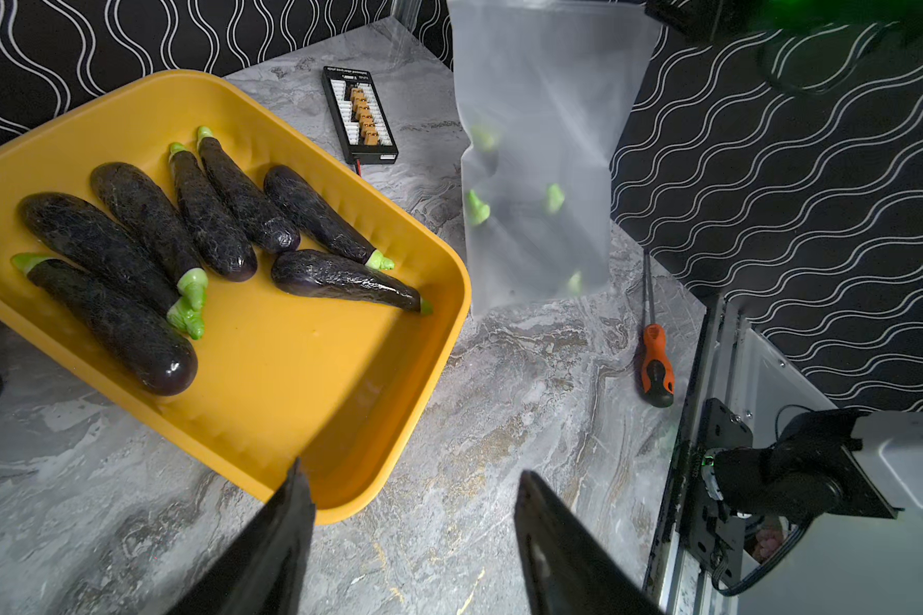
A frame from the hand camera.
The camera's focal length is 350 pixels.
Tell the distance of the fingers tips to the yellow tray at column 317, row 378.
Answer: Around 24.5 centimeters.
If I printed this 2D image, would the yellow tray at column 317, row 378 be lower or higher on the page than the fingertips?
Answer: Higher.
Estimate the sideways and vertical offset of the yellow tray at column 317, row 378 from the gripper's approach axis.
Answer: 9.1 centimeters to the left / 12.1 centimeters down.
